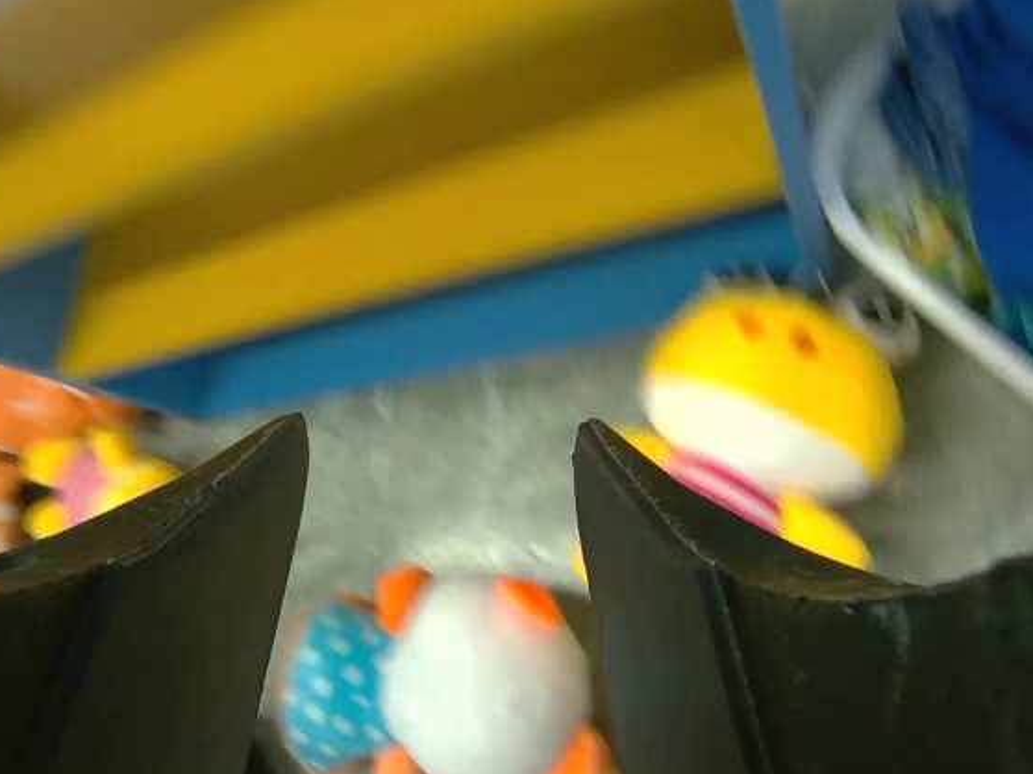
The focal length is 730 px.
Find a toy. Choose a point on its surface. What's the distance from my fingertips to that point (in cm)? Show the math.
Where the fingertips would meet: at (435, 434), depth ≈ 14.9 cm
Toy: at (454, 682), depth ≈ 36.4 cm
Forward = object depth - fingertip depth = 36.4 - 14.9 = 21.5 cm
Right of the fingertips ≈ 0.2 cm
Down from the fingertips ≈ 15.2 cm
Total distance = √(forward² + right² + down²) = √(21.5² + 0.2² + 15.2²) = 26.3 cm
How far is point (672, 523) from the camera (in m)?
0.09
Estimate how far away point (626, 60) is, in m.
0.36
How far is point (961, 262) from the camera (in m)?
0.31
